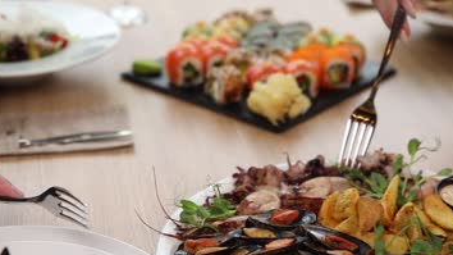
The depth of the silver fork at <367, 109> is 1.2 m.
Taking depth into account, the black serving tray at <242, 106> and the spot at pixel <440, 78> are 0.3 m apart.
The black serving tray at <242, 106> appears at a camera distance of 1.3 m.
Seen from the camera, the spot at pixel <53, 128> lies at a depth of 1.2 m.
The range from the camera to the spot at pixel <440, 78> is 1.4 m.
